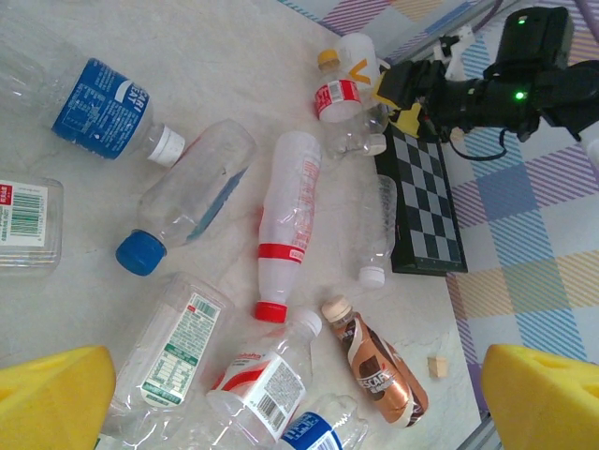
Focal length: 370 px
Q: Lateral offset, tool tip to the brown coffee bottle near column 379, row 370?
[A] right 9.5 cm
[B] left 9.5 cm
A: [A]
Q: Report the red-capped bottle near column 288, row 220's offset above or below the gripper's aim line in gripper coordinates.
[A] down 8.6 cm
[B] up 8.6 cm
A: [A]
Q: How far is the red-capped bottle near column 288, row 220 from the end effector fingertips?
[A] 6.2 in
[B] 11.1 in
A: [B]
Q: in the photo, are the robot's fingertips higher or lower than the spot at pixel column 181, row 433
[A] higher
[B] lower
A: [A]
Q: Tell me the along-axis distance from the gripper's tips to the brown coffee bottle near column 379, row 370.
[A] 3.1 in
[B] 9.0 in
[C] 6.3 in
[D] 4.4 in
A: [B]
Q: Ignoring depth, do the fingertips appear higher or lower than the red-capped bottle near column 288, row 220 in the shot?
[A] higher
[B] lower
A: [B]
